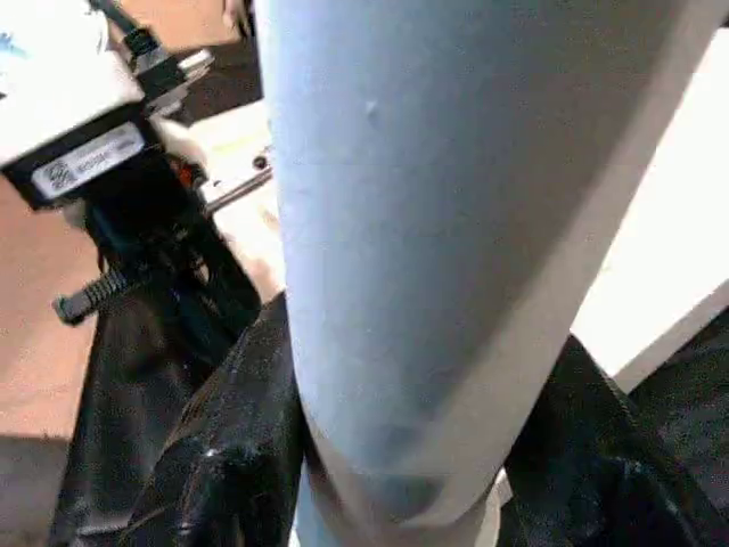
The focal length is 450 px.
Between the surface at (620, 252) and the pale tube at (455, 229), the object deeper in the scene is the surface at (620, 252).
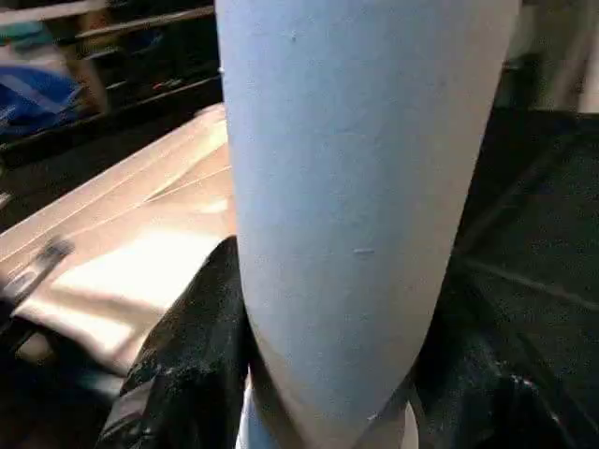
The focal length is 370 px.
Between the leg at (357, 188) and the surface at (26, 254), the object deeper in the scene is the surface at (26, 254).
